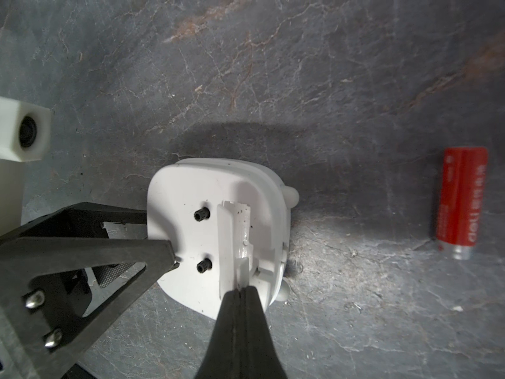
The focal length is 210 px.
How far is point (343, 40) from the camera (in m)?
0.115
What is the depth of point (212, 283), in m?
0.126
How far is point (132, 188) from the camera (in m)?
0.204
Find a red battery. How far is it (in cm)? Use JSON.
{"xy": [464, 171], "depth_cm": 9.3}
